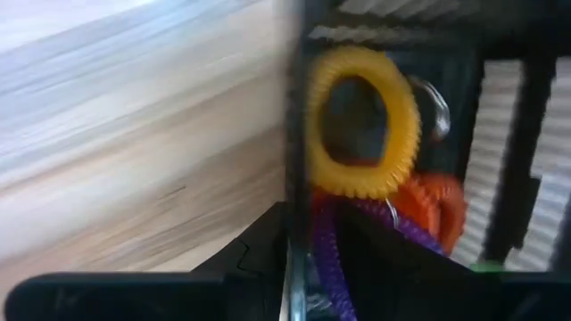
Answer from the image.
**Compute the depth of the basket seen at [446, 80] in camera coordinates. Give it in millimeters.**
About 115 mm.

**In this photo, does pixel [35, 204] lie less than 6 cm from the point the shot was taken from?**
No.

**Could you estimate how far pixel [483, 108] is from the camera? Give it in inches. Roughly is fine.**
About 5 in.

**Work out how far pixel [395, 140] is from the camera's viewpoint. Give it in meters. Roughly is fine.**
About 0.10 m.

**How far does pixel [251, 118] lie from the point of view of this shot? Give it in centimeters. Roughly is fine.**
About 11 cm.

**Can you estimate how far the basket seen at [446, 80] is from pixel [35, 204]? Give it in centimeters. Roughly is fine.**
About 16 cm.

